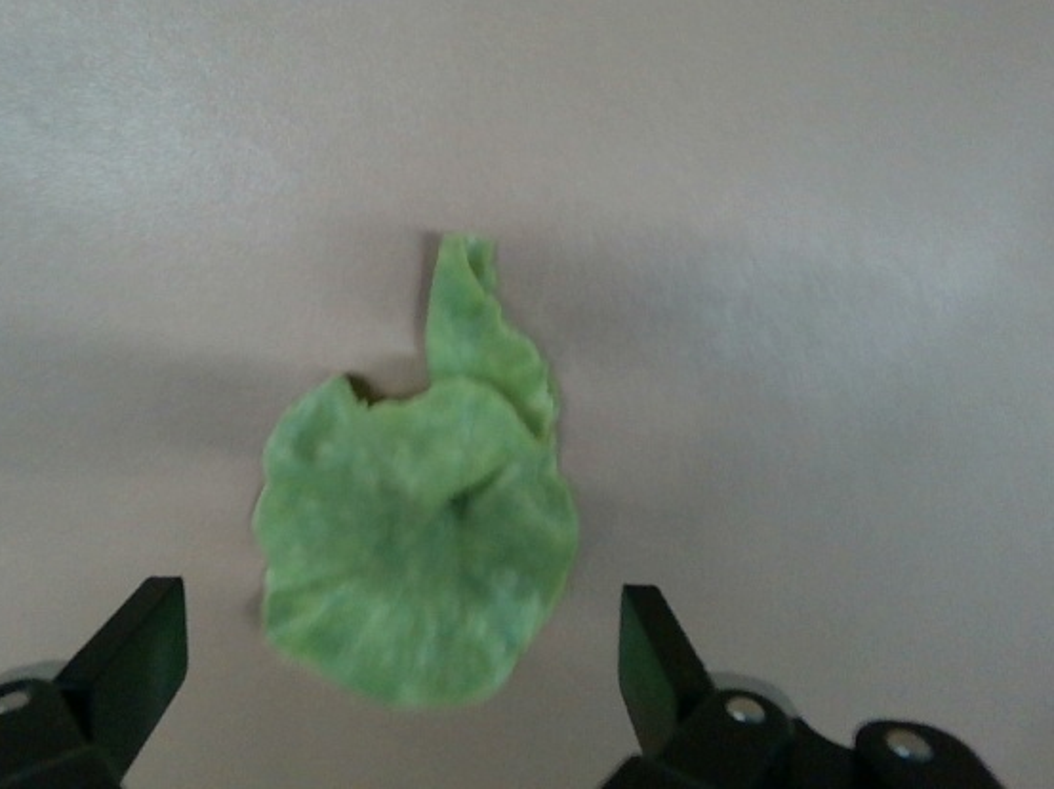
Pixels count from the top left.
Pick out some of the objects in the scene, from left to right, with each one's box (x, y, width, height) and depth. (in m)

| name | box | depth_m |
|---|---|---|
| green leaf | [253, 377, 325, 330] | 0.239 |
| green leaf | [425, 234, 133, 206] | 0.221 |

